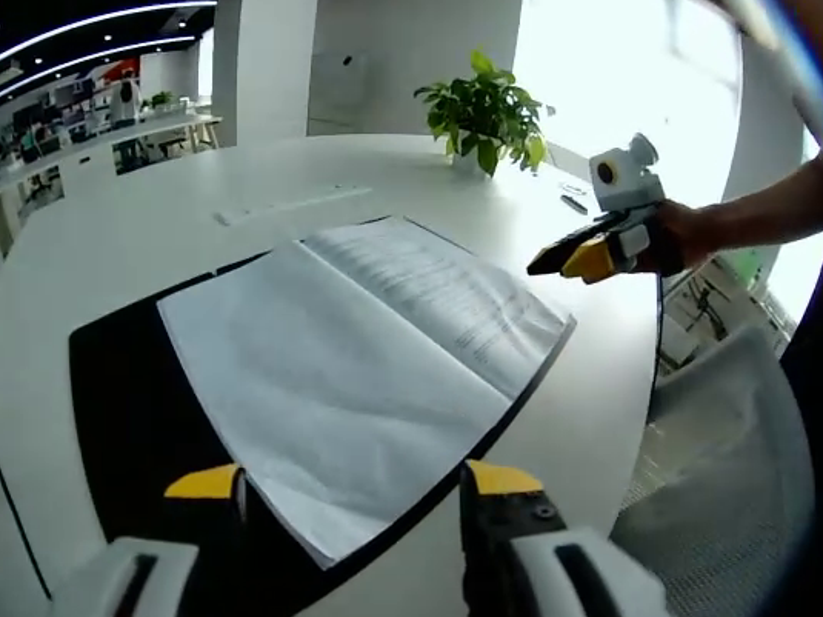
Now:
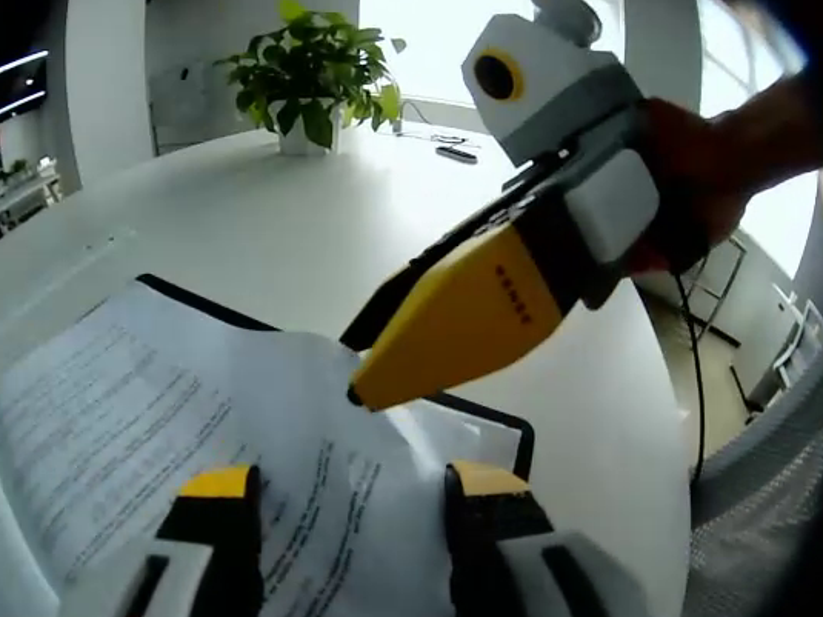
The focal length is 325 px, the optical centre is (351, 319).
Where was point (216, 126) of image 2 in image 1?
[370, 117]
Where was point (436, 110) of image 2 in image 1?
[565, 156]
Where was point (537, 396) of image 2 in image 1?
[582, 314]
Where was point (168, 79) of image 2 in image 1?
[330, 61]
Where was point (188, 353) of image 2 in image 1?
[446, 252]
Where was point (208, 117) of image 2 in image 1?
[364, 106]
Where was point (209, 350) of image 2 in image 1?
[456, 254]
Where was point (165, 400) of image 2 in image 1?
[442, 263]
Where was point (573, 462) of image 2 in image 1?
[592, 338]
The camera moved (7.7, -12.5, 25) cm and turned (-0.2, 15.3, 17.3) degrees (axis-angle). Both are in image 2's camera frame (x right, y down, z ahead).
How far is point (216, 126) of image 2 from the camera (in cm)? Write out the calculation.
Same point in image 1: (370, 117)
Lens distortion: too large to triangulate
Estimated depth ≈ 238.2 cm
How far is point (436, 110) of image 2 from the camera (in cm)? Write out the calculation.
Same point in image 1: (565, 156)
Lens distortion: too large to triangulate
Estimated depth ≈ 174.8 cm
